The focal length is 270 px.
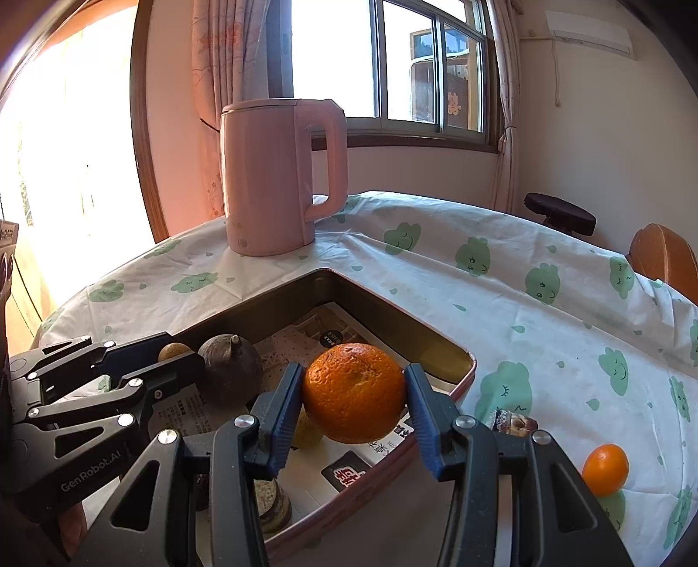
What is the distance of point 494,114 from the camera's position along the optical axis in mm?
1510

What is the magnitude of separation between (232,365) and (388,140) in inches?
53.77

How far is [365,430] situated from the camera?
3.73 inches

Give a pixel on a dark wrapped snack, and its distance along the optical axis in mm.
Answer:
[511, 420], 116 mm

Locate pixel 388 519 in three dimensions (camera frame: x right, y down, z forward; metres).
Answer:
(0.019, 0.114, 0.104)

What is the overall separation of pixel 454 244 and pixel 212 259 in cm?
33.4

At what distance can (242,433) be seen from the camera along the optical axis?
0.069m

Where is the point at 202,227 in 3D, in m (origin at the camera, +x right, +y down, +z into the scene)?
(-0.257, -0.125, 0.398)

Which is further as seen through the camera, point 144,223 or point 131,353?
point 144,223

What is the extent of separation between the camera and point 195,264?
0.335 meters

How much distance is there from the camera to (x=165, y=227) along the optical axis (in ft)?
2.682

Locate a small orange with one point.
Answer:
[606, 469]

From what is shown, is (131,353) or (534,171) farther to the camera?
(534,171)

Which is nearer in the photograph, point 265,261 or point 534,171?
point 265,261

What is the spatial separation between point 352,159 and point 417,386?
4.115 feet

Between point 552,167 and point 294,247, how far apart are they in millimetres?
2365

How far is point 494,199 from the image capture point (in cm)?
189.4

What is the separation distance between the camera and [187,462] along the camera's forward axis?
60mm

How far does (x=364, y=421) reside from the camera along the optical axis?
9.4cm
